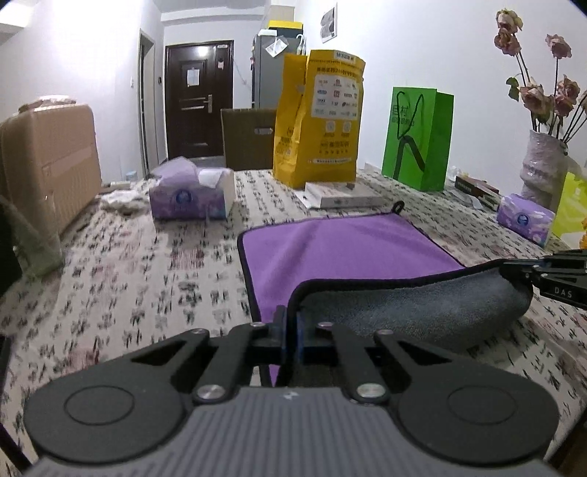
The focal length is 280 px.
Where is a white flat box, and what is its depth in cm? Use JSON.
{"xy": [345, 196], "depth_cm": 48.7}
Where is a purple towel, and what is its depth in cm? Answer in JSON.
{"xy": [341, 246], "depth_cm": 35.8}
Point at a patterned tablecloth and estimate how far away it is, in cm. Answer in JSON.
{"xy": [128, 279], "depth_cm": 28.3}
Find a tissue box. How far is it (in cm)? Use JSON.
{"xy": [191, 195], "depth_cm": 40.7}
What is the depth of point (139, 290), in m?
0.267
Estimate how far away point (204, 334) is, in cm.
9.0
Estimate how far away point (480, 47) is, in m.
0.642
